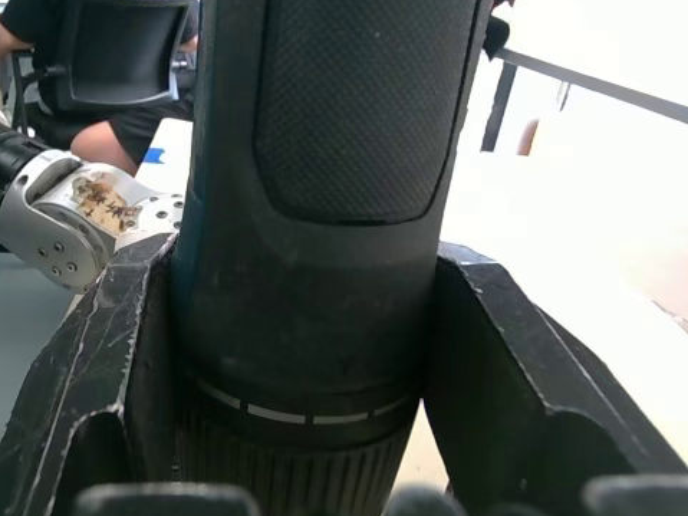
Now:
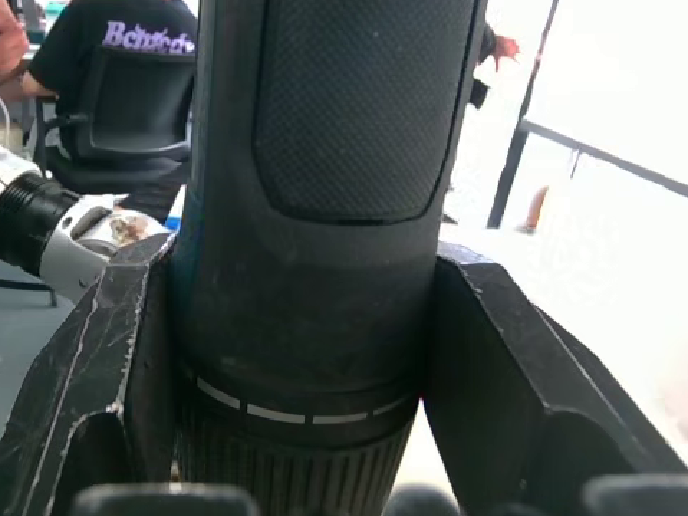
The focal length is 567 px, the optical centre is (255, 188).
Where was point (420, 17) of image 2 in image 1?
on the gripper
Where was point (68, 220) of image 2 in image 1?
moved
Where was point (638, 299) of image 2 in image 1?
[633, 213]
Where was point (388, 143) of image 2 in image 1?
on the gripper
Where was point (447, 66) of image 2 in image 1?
on the gripper
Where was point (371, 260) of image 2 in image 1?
on the gripper
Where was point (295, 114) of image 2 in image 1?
moved
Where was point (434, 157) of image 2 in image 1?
on the gripper
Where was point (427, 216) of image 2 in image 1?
on the gripper
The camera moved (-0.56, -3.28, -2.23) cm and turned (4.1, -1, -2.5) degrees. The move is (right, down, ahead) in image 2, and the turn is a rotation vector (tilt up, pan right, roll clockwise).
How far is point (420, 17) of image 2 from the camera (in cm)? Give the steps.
Match in image 1: it moves with the camera, so can't triangulate
Depth by eye ≈ 6.2 cm
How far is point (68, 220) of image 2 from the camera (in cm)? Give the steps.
Match in image 1: it moved, so can't triangulate
Depth by eye ≈ 32.9 cm
